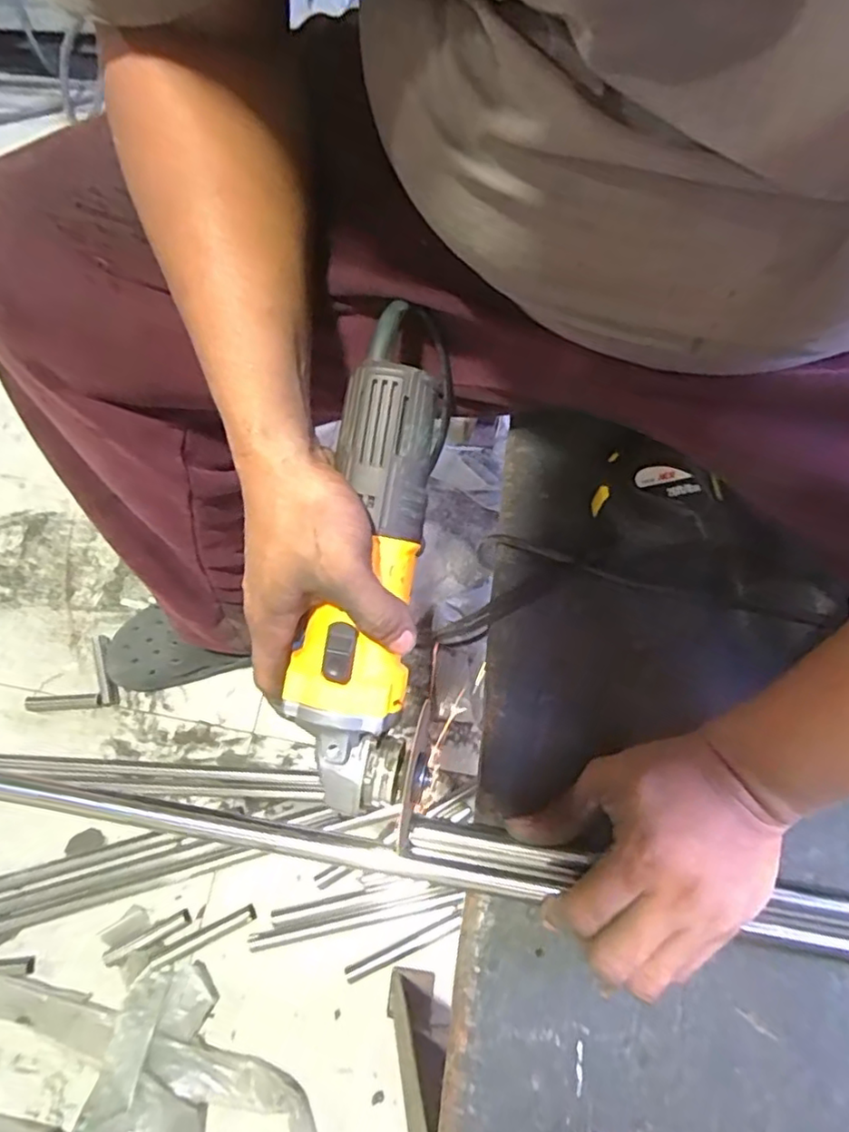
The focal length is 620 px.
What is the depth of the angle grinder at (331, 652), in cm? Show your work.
Opposite edges: (394, 300), (352, 817)
True size ≈ 32.1 cm
Size in the image = √((394 − 352)² + (817 − 300)²) = 519 px
Depth = focal length × true size / size in the image = 620 × 32.1 / 519 = 38.3 cm
